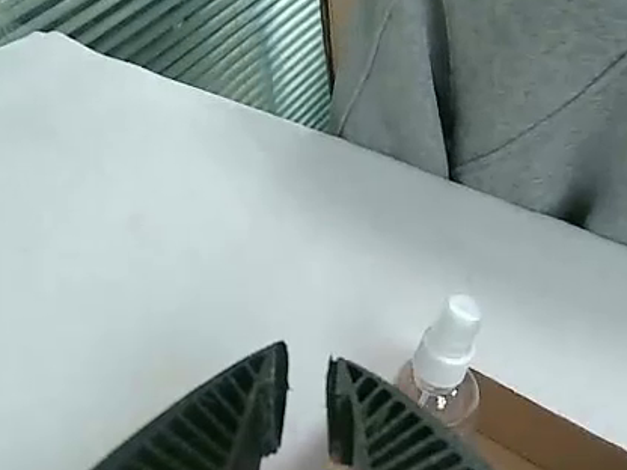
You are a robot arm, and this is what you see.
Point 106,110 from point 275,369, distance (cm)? 49.3 cm or so.
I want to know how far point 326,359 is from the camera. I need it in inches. It's roughly 15.9 in from the lens.
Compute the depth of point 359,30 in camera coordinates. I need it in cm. Point 359,30 sits about 48.6 cm away.
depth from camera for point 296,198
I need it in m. About 0.491 m.
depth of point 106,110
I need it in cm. It's roughly 57.3 cm from the lens.
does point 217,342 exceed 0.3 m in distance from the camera Yes.
